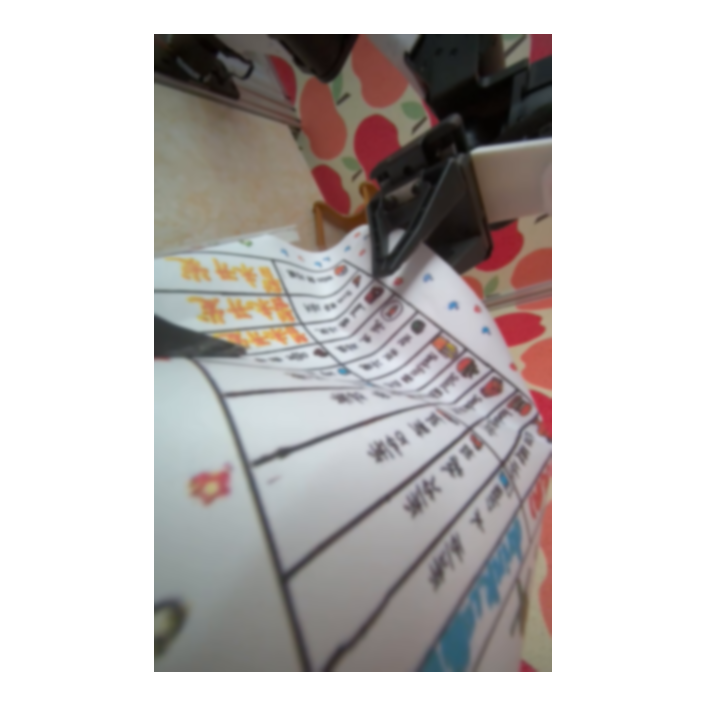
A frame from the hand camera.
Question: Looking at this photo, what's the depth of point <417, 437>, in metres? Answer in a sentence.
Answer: Measured from the camera, point <417, 437> is 0.072 m away.

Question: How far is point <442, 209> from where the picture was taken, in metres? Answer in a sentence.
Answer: From where the picture was taken, point <442, 209> is about 0.133 m away.

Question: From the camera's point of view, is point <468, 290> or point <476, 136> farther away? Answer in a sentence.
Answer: Depth comparison of point <476, 136> and point <468, 290>: the farther is point <476, 136>.

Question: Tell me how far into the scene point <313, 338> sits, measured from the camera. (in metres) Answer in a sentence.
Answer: The z-distance from the camera to point <313, 338> is 0.149 m.

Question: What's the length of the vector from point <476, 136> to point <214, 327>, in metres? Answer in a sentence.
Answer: The 3D distance between point <476, 136> and point <214, 327> comes to 0.243 m.

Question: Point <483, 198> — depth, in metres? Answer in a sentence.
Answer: From the viewpoint of this photo, point <483, 198> is 0.167 m away.

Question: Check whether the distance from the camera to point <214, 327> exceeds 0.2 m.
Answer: Nope

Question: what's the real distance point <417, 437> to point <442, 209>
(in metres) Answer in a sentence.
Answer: The distance of point <417, 437> from point <442, 209> is about 0.132 m.

